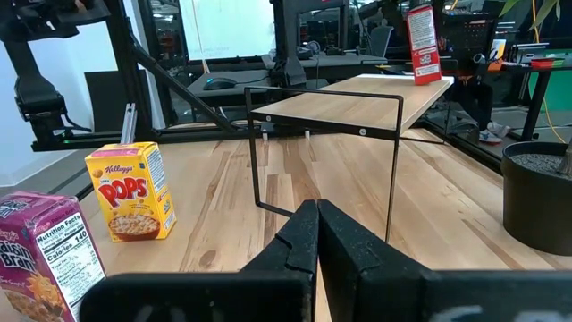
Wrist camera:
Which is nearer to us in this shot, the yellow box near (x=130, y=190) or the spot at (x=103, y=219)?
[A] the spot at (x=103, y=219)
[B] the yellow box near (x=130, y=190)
B
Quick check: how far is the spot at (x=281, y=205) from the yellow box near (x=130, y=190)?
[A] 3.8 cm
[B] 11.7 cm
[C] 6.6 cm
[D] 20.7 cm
D
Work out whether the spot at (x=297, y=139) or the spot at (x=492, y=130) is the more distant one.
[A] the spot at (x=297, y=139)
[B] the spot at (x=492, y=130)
B
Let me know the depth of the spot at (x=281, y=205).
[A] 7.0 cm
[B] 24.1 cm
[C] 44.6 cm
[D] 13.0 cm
C
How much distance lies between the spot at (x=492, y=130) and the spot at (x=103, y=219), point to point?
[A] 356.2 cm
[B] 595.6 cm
A
